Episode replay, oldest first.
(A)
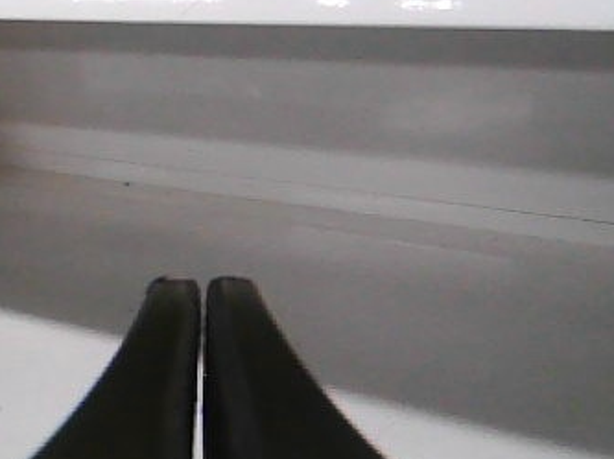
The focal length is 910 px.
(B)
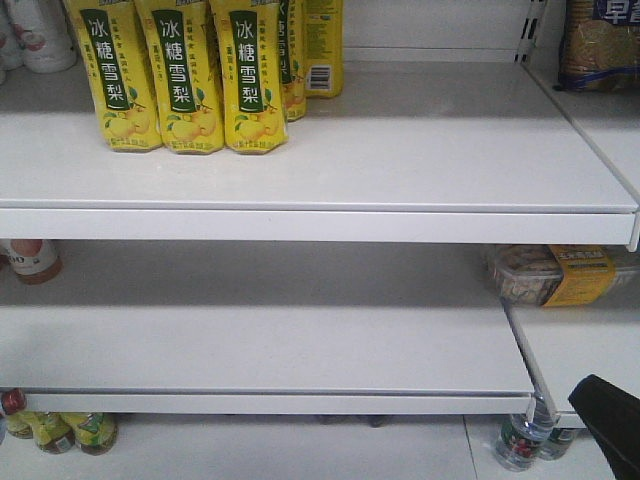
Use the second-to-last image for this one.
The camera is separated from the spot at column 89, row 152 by 83 centimetres.
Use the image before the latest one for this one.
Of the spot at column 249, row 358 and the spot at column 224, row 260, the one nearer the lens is the spot at column 249, row 358.
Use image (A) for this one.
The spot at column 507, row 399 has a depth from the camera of 53 centimetres.
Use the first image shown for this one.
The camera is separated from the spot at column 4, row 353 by 61 centimetres.
